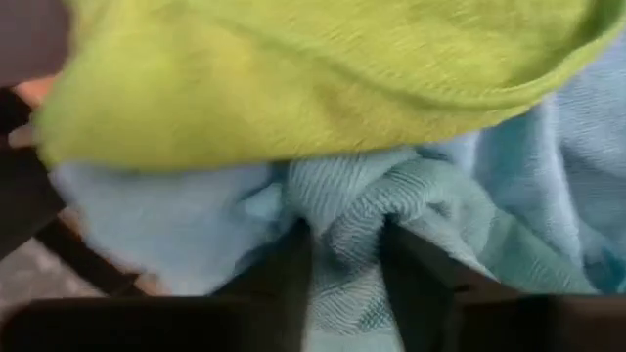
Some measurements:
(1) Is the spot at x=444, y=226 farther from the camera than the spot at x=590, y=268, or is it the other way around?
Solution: the spot at x=590, y=268
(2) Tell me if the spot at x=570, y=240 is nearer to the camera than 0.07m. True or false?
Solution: false
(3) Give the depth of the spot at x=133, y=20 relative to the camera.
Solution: approx. 0.074m
